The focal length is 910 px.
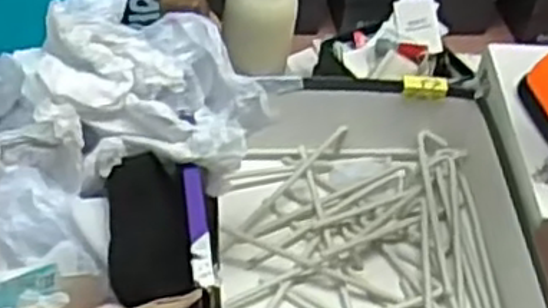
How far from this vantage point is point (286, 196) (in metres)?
0.88

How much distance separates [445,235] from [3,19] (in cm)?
43.7

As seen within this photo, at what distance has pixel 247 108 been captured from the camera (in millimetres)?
723

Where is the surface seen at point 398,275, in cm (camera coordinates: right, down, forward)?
(11.0, 10.9, 82.5)

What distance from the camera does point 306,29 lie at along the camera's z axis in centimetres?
106.1

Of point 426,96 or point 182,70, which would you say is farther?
point 426,96

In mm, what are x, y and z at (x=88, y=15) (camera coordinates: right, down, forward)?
(-143, -107, 693)

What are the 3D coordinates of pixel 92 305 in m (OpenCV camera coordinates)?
(-0.131, 0.110, 0.650)

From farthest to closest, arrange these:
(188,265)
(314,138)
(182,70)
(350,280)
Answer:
1. (314,138)
2. (350,280)
3. (182,70)
4. (188,265)

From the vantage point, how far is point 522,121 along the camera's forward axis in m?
0.83

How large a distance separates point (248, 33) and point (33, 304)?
0.34 meters

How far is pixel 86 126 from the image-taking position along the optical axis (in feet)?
2.32

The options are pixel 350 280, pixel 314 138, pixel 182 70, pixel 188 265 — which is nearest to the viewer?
pixel 188 265

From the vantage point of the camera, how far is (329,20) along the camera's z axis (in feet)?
3.46

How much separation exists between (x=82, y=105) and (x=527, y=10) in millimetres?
572

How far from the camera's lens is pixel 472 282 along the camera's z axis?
32.42 inches

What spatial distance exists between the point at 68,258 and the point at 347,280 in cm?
28.0

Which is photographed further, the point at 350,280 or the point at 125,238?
the point at 350,280

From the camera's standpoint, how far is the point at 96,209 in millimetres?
672

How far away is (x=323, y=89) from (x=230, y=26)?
0.12 metres

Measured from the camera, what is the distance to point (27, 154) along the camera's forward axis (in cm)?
69.7

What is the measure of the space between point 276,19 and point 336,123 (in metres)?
0.13

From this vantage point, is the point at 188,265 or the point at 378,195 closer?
the point at 188,265
